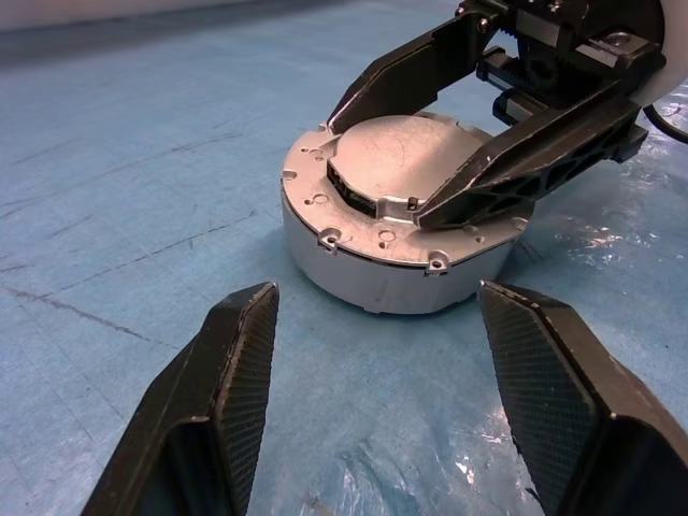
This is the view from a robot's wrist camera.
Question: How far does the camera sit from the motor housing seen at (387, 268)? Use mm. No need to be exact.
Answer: About 135mm.

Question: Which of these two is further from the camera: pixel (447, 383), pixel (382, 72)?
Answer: Pixel (382, 72).

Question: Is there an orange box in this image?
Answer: Nope.

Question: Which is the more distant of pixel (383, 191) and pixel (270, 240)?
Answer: Pixel (270, 240).

